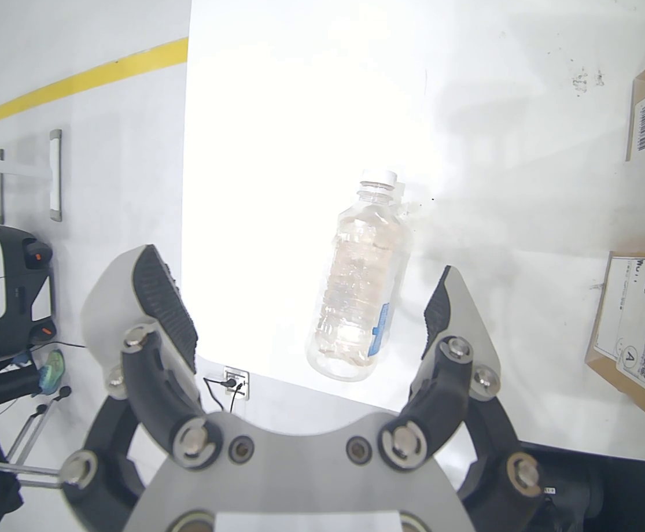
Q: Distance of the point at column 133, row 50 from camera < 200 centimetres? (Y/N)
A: Y
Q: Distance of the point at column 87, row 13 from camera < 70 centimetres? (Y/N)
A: N
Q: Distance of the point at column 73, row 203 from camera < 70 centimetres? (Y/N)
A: N
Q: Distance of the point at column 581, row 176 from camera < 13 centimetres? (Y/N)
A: N
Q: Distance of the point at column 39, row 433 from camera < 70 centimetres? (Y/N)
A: N
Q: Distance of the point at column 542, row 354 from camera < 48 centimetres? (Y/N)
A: Y
